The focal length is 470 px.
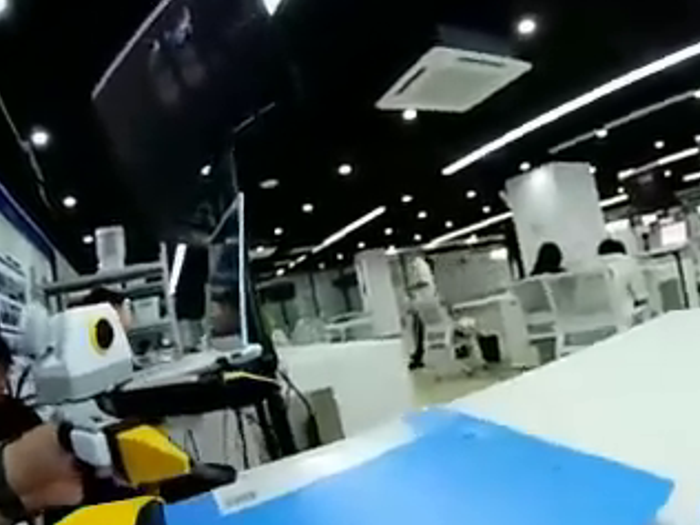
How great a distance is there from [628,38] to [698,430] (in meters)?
4.196

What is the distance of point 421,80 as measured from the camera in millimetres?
3405

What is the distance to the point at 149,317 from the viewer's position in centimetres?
447.0

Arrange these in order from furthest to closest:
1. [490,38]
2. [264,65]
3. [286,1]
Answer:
[490,38]
[286,1]
[264,65]

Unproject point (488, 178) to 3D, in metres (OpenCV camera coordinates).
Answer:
(1.666, -1.048, 5.501)

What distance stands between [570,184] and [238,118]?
5.154m

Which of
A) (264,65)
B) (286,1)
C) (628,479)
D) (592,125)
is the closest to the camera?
(628,479)

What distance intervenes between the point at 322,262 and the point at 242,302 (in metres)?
5.076

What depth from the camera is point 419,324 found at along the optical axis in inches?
201.76

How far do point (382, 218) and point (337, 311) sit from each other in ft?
4.067

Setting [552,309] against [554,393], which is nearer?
[554,393]

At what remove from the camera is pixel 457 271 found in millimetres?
5440

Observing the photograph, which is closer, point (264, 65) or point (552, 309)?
point (264, 65)

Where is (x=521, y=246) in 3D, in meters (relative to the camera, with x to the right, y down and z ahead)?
(1.975, -0.196, 5.173)

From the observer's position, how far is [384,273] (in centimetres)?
553.6

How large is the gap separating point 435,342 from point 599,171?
3008 mm

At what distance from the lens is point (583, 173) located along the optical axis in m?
5.064

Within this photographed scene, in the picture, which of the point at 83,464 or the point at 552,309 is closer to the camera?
the point at 83,464

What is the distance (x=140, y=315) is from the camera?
445.5 cm

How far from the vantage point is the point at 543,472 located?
0.844ft

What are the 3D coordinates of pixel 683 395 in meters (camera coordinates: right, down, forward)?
(0.355, 0.141, 0.397)

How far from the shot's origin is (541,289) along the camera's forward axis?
117.40 inches

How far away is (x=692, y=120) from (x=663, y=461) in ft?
20.280
